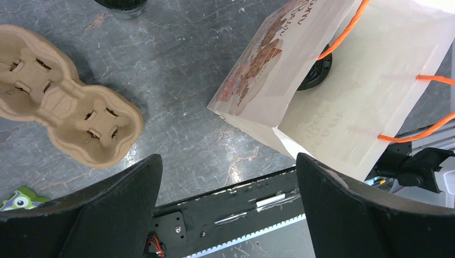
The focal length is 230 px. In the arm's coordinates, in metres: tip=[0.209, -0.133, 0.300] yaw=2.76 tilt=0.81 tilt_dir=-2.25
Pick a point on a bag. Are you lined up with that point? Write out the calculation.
Bag: at (324, 121)
Going straight down, the gripper lands at: (182, 122)
Error right in the picture ≈ 0.173 m
Error up in the picture ≈ 0.009 m
Picture right, in the arm's axes = (cos(yaw), sin(yaw)) = (cos(2.76), sin(2.76)) = (-0.928, 0.372)
Picture up, in the arm's axes = (-sin(yaw), cos(yaw)) = (-0.372, -0.928)
Move = error right × picture right + error up × picture up = 0.173 × (-0.928, 0.372) + 0.009 × (-0.372, -0.928) = (-0.164, 0.056) m
Target = tip + move = (0.209, -0.133) + (-0.164, 0.056) = (0.045, -0.077) m
Distance to move = √((-0.164)² + 0.056²) = 0.173 m
Lined up (within 0.02 m)? 0.173 ≥ 0.02, so no
